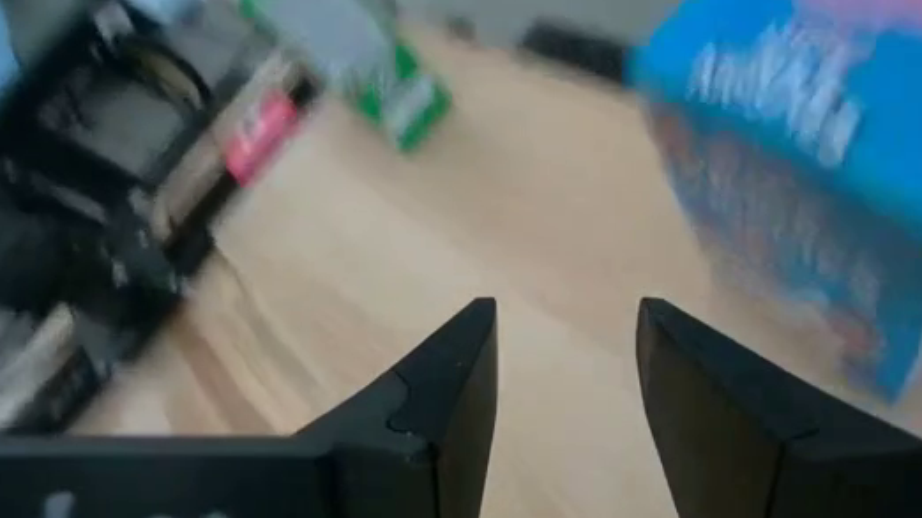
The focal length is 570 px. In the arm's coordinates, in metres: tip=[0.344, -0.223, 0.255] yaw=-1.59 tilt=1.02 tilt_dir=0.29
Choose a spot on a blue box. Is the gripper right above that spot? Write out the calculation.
Blue box: pixel (852, 73)
Where the gripper would land: (695, 447)
Error right in the picture ≈ 0.057 m
Error up in the picture ≈ 0.031 m
Picture right, in the arm's axes = (cos(yaw), sin(yaw)) = (cos(-1.59), sin(-1.59)) = (-0.019, -1.000)
Picture up, in the arm's axes = (-sin(yaw), cos(yaw)) = (1.000, -0.019)
Move = error right * picture right + error up * picture up = 0.057 * (-0.019, -1.000) + 0.031 * (1.000, -0.019) = (0.030, -0.058) m
Target = tip + move = (0.344, -0.223) + (0.030, -0.058) = (0.374, -0.281) m
Length of the move = sqrt(0.030^2 + (-0.058)^2) = 0.065 m
Lined up (within 0.02 m)? 0.065 >= 0.02, so no
